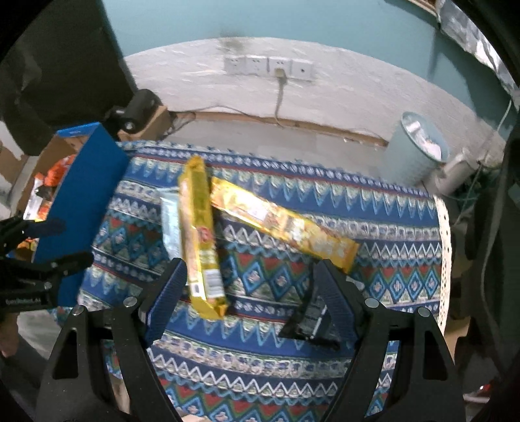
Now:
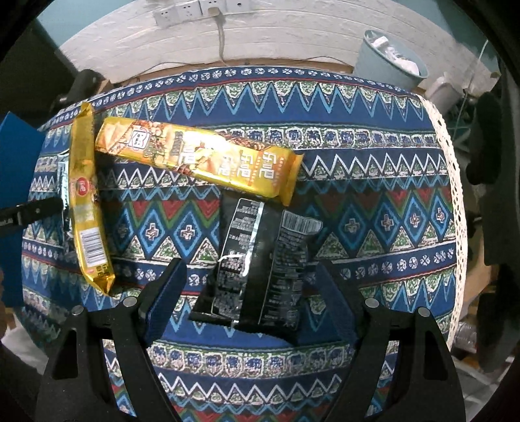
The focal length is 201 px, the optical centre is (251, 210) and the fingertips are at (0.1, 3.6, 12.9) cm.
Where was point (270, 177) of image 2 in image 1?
[342, 256]
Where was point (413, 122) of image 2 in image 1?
[426, 220]
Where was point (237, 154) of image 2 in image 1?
[325, 239]
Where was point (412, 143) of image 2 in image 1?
[422, 236]
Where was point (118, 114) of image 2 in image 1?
[225, 176]
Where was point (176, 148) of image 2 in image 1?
[288, 227]
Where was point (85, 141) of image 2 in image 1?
[203, 195]
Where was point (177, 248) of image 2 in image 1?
[272, 290]
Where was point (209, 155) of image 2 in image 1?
[309, 237]
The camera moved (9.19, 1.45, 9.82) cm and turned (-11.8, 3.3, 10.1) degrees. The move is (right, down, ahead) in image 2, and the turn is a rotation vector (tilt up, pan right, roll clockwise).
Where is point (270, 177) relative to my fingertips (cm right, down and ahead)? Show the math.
Match in image 1: (342, 256)
Lens distortion: too large to triangulate
Depth ≈ 14.6 cm
Right of the camera = (x - centre x) · depth / focal length = (270 - 251) · 14.6 / 201 = 1.4 cm
Down from the camera = (y - centre y) · depth / focal length = (177 - 210) · 14.6 / 201 = -2.4 cm
Offset = (right, down, depth) - fingertips = (1.4, -2.4, 14.6) - (0.1, 3.6, 12.9) = (1.3, -6.0, 1.7) cm
Would closing now pinch that exact spot? no
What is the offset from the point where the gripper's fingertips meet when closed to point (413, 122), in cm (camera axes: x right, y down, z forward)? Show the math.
Match in image 1: (426, 220)
Lens distortion: too large to triangulate
Depth ≈ 15.6 cm
Right of the camera ≈ 18.4 cm
Down from the camera ≈ -10.0 cm
Offset = (right, down, depth) - fingertips = (18.4, -10.0, 15.6) - (0.1, 3.6, 12.9) = (18.3, -13.6, 2.7) cm
Would closing now pinch that exact spot? no
